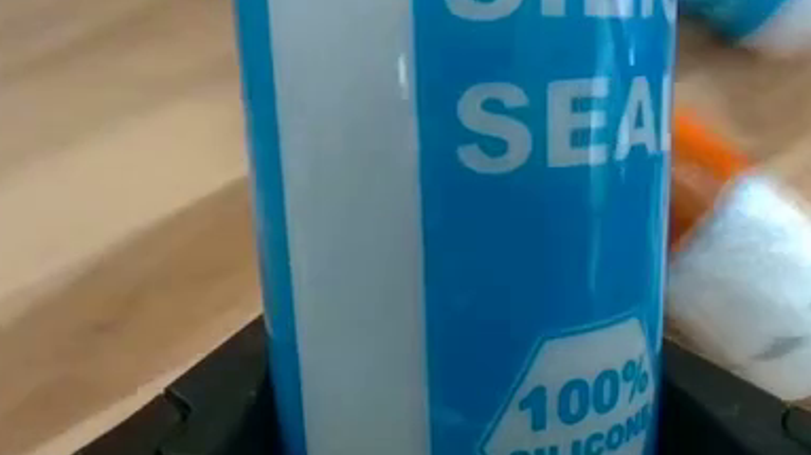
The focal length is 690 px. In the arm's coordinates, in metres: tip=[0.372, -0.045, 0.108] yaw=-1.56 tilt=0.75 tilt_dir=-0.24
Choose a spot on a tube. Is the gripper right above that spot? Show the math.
Tube: at (460, 208)
Spot straight below the gripper: (477, 352)
Error right in the image ≈ -0.018 m
Error up in the image ≈ 0.002 m
Image right, in the arm's axes = (cos(yaw), sin(yaw)) = (cos(-1.56), sin(-1.56)) = (0.011, -1.000)
Image up, in the arm's axes = (-sin(yaw), cos(yaw)) = (1.000, 0.011)
Move = error right × image right + error up × image up = -0.018 × (0.011, -1.000) + 0.002 × (1.000, 0.011) = (0.002, 0.018) m
New position = tip + move = (0.372, -0.045) + (0.002, 0.018) = (0.374, -0.027) m
Distance to move = √(0.002² + 0.018²) = 0.018 m
Lined up (within 0.02 m)? 0.018 < 0.02, so yes
